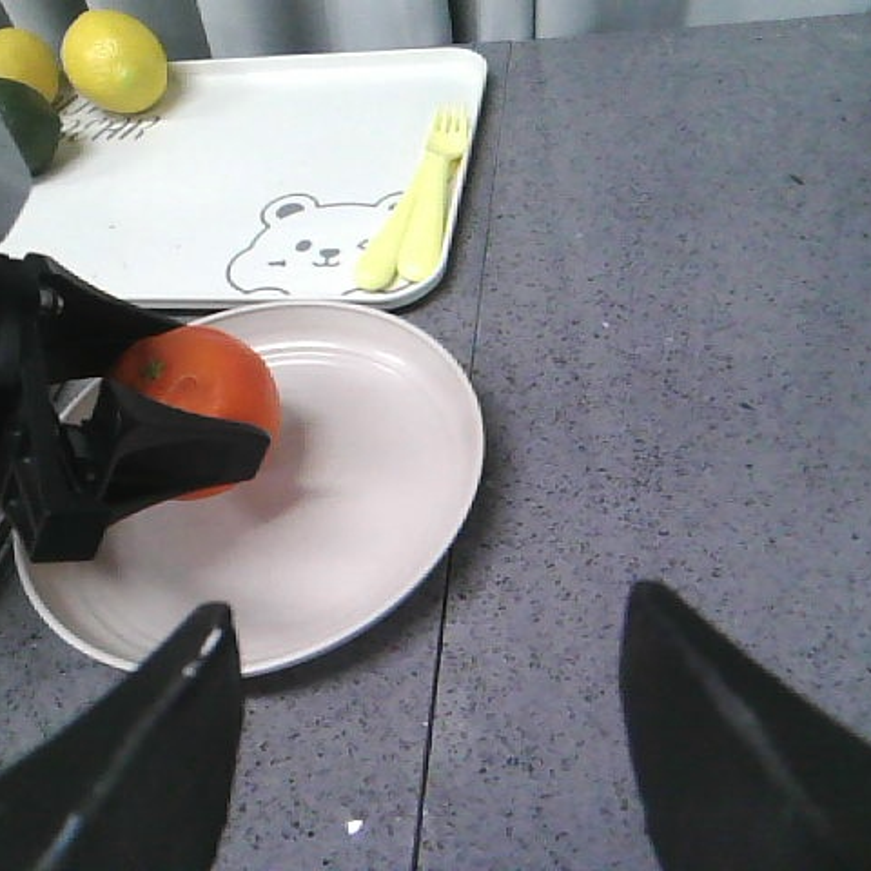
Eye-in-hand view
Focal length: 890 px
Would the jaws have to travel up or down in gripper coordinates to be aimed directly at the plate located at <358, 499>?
down
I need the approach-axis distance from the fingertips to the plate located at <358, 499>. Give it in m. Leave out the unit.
0.246
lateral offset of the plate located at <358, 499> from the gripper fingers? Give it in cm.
left by 3.2
